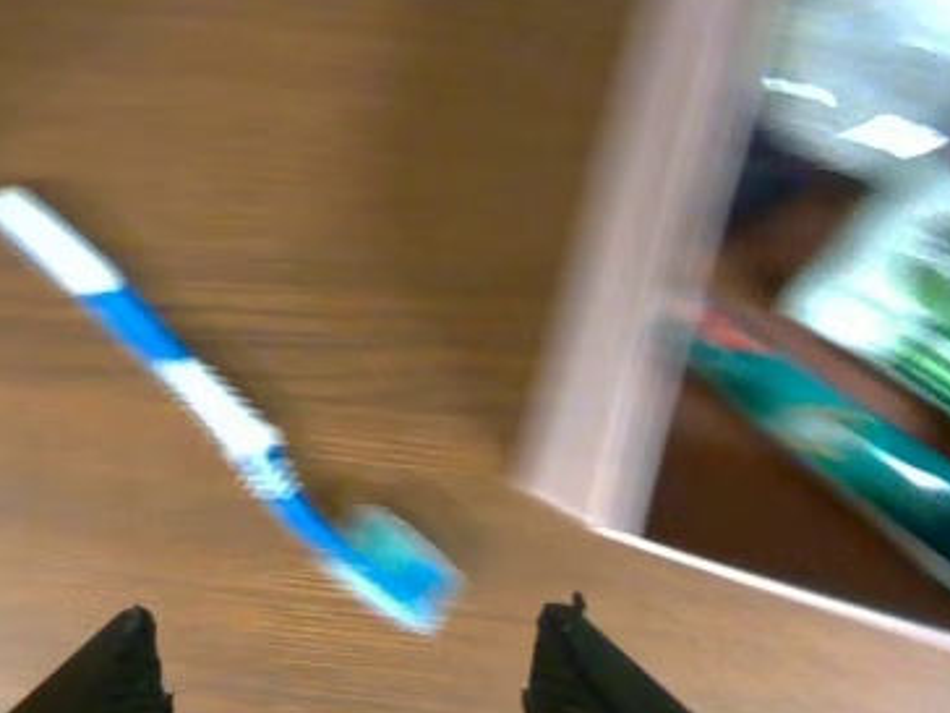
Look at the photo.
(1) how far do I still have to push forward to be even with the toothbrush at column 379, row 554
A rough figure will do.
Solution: Roughly 5 in.
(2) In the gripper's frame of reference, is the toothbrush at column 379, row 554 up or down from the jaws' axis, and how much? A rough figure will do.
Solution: Down: 4 in.
